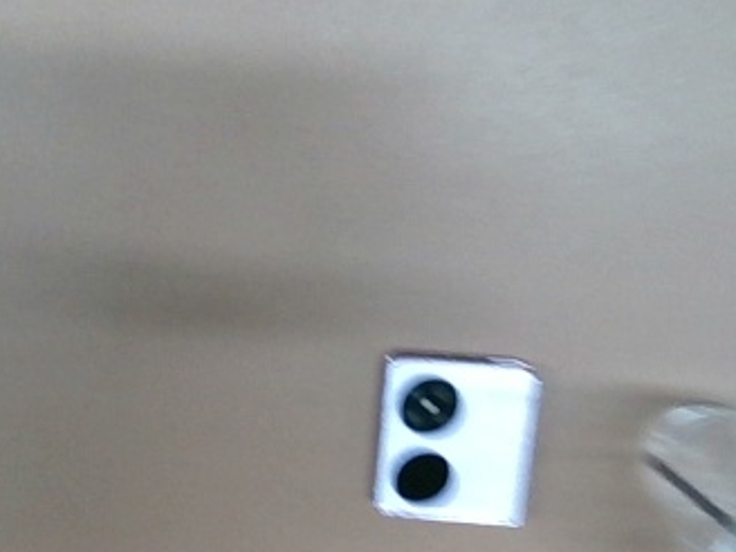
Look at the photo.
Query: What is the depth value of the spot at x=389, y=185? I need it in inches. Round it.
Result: 16 in, roughly.
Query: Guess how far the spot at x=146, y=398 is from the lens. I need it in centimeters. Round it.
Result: Approximately 44 cm.
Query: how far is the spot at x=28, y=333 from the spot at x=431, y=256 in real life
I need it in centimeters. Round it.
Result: Estimated: 21 cm.
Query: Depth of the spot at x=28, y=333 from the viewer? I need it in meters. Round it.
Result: Roughly 0.44 m.
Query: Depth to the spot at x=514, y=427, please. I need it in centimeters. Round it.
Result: 44 cm from the camera.
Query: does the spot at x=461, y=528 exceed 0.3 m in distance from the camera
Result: Yes.
